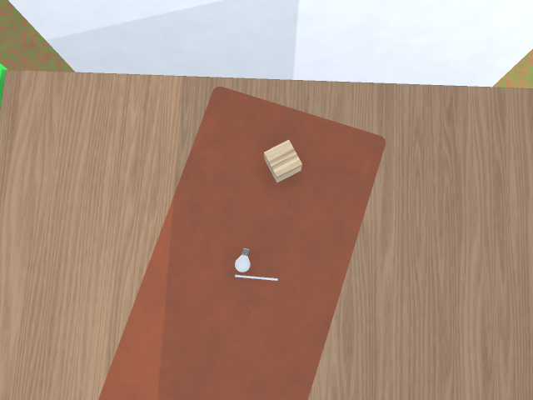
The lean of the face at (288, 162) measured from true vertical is 90 deg.
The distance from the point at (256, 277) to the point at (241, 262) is 42 millimeters.
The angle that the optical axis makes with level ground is 80 deg.
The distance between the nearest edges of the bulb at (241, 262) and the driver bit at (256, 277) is 8 millimeters.
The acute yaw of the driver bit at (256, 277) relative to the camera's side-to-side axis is 5 deg.
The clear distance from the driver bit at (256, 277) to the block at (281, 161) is 170 millimeters.
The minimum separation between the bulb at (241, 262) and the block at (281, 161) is 131 millimeters.
